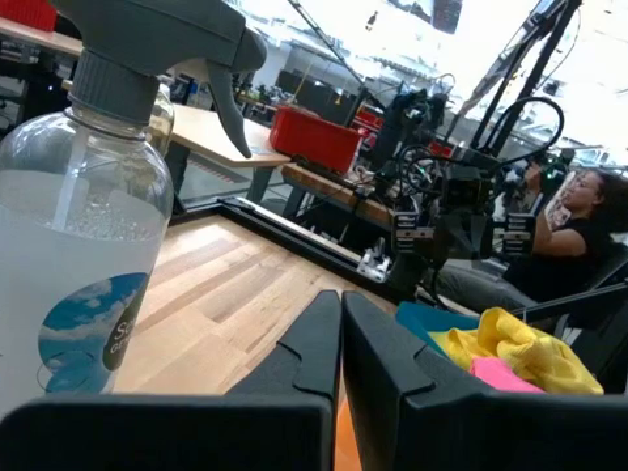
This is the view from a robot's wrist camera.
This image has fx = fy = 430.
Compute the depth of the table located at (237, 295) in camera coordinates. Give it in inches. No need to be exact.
22 inches

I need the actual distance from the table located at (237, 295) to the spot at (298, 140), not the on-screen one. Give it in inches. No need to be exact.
68 inches

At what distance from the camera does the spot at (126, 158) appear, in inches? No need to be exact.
7 inches

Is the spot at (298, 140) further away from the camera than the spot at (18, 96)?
nope

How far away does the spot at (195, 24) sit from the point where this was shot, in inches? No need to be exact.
6 inches

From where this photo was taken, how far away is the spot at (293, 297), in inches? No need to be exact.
24 inches

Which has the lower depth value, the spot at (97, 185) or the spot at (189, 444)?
the spot at (189, 444)

